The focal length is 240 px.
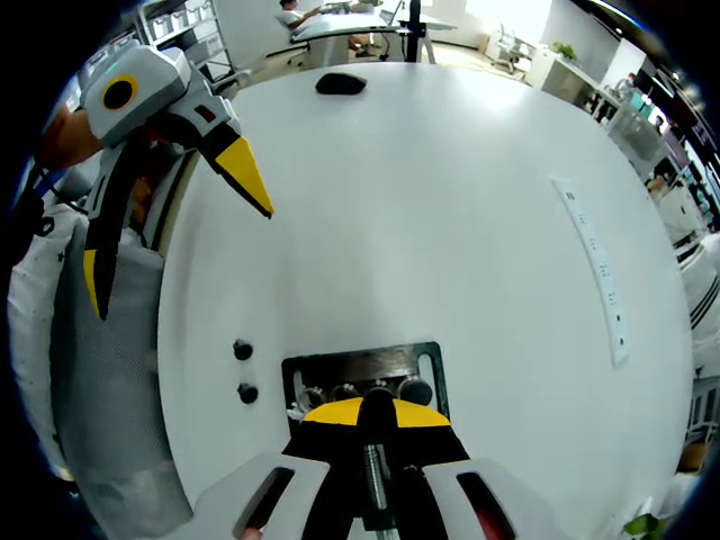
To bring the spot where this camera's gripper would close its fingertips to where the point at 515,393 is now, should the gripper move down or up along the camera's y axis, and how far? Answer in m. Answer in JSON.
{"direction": "down", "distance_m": 0.038}

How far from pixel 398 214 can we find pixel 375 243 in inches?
1.70

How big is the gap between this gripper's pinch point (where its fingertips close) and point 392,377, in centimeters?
2.6

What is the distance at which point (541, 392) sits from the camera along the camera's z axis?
0.595ft

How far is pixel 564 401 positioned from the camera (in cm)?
17.6

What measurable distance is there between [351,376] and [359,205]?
0.17 metres

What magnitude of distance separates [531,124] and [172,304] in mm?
673

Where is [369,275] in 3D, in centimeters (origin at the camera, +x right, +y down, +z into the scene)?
(-0.2, -1.3, 22.0)

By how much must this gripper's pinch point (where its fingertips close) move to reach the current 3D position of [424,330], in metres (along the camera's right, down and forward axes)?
(0.042, -0.026, 0.079)

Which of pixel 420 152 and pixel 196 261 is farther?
pixel 420 152

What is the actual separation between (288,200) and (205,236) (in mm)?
116

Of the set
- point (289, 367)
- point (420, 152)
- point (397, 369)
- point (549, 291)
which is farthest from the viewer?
point (420, 152)

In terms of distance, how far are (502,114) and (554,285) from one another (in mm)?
353

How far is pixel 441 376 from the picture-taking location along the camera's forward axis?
0.616 ft

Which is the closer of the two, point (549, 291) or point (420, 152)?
point (549, 291)

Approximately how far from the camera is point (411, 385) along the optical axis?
0.13 meters

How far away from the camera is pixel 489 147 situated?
28.1 centimetres

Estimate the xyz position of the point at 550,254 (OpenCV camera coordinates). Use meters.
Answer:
(0.214, -0.041, 0.227)

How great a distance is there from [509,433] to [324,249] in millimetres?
258

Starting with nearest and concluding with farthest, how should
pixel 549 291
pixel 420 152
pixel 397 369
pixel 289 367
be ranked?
1. pixel 397 369
2. pixel 289 367
3. pixel 549 291
4. pixel 420 152

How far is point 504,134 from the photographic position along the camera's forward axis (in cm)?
29.6

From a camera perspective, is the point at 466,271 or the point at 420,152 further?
the point at 420,152

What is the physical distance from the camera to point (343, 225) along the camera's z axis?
236 millimetres

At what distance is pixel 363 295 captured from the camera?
21.4 cm

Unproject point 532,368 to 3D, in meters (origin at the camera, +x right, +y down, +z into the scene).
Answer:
(0.160, 0.079, 0.190)

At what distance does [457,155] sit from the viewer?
27.1 cm

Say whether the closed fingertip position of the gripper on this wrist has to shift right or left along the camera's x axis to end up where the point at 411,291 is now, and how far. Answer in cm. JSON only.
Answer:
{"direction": "right", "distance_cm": 3.2}
